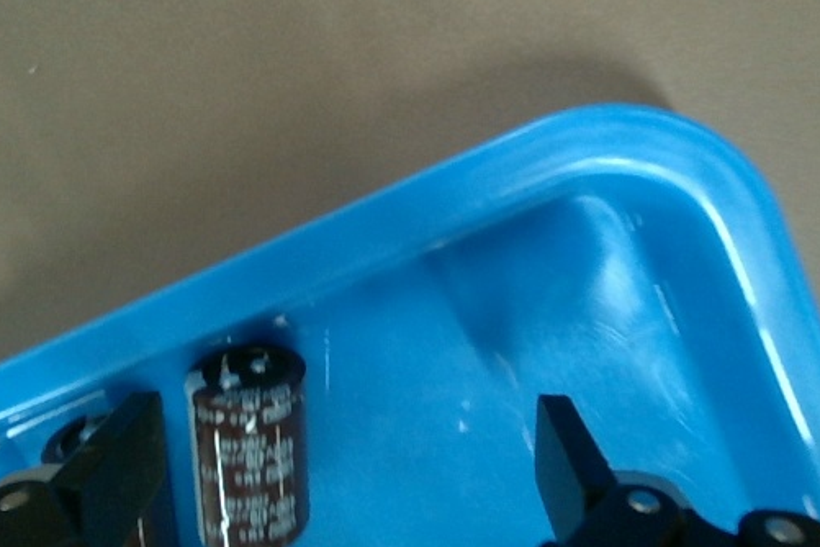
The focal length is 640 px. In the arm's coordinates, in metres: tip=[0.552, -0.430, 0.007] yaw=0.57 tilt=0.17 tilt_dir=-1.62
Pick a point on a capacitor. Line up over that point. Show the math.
Capacitor: pixel (251, 470)
Where the gripper would land: (356, 405)
Error right in the picture: about -0.021 m
Error up in the picture: about -0.002 m
Picture right, in the arm's axes = (cos(yaw), sin(yaw)) = (cos(0.57), sin(0.57)) = (0.842, 0.540)
Picture up, in the arm's axes = (-sin(yaw), cos(yaw)) = (-0.540, 0.842)
Move = error right * picture right + error up * picture up = -0.021 * (0.842, 0.540) + (-0.002) * (-0.540, 0.842) = (-0.017, -0.013) m
Target = tip + move = (0.552, -0.430) + (-0.017, -0.013) = (0.535, -0.443) m
Distance to move = sqrt((-0.017)^2 + (-0.013)^2) = 0.021 m
Lined up to begin with (within 0.02 m)? 0.021 >= 0.02, so no
